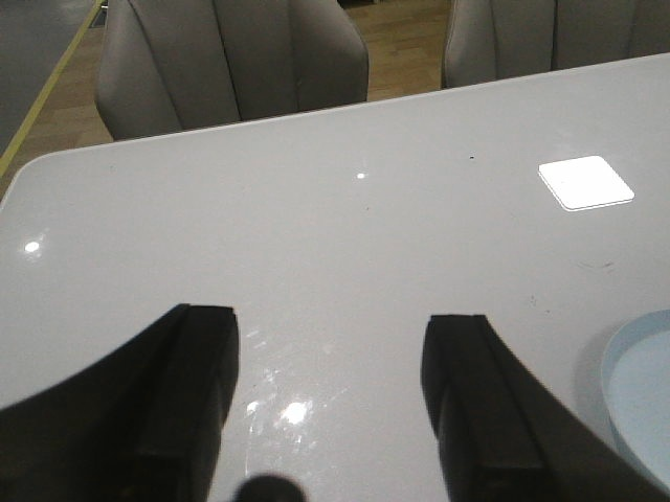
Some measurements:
Query: Which is closest to the camera between the spot at pixel column 483, row 213 and the spot at pixel column 188, row 116? Use a full sentence.
Result: Measured from the camera, the closer of the spot at pixel column 483, row 213 and the spot at pixel column 188, row 116 is the spot at pixel column 483, row 213.
Query: In this picture, how far from the camera is the spot at pixel column 626, row 36 in cm? Use a full sentence.
Result: From the viewpoint of this photo, the spot at pixel column 626, row 36 is 94.6 centimeters away.
Query: So how far is the spot at pixel column 588, row 128 from the spot at pixel column 440, row 290 in cm? Use a full sentence.
Result: The vector from the spot at pixel column 588, row 128 to the spot at pixel column 440, row 290 has a length of 36.5 centimeters.
Query: How far from the spot at pixel column 626, row 36 is the spot at pixel column 483, row 213 in cm? Use a full sentence.
Result: The direct distance between the spot at pixel column 483, row 213 and the spot at pixel column 626, row 36 works out to 60.1 centimeters.
Query: Can you tell how far the spot at pixel column 475, row 18 is from the camera in cm? Use a full sentence.
Result: The distance between the lens and the spot at pixel column 475, row 18 is 90.9 centimeters.
